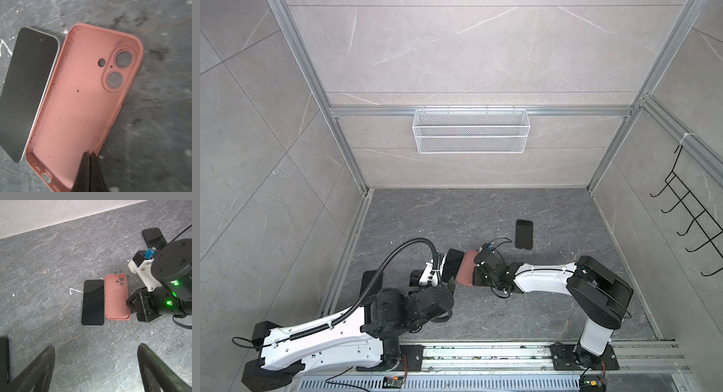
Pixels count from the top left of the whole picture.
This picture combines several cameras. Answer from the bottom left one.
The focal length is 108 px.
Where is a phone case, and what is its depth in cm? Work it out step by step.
Pixel: (116, 299)
Opposite edges: (117, 274), (117, 320)
Size in pixels = 320 - 274 = 46 px
Physical size ≈ 15.3 cm
Depth = focal length * physical size / size in pixels = 108 * 15.3 / 46 = 35.9 cm
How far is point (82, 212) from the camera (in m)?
0.568
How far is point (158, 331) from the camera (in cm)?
30.0
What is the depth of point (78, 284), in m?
0.382
